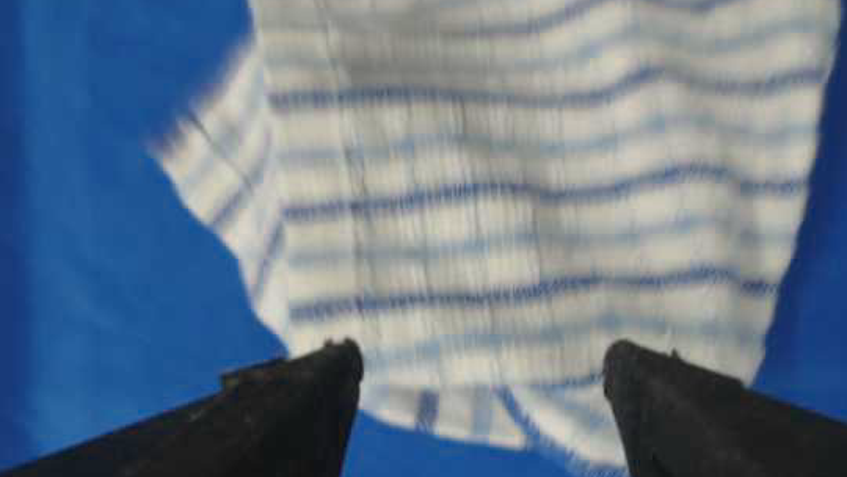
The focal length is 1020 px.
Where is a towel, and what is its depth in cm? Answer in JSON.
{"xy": [480, 156], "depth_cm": 25.6}
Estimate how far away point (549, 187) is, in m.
0.26
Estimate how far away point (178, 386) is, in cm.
26.3
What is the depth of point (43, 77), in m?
0.28
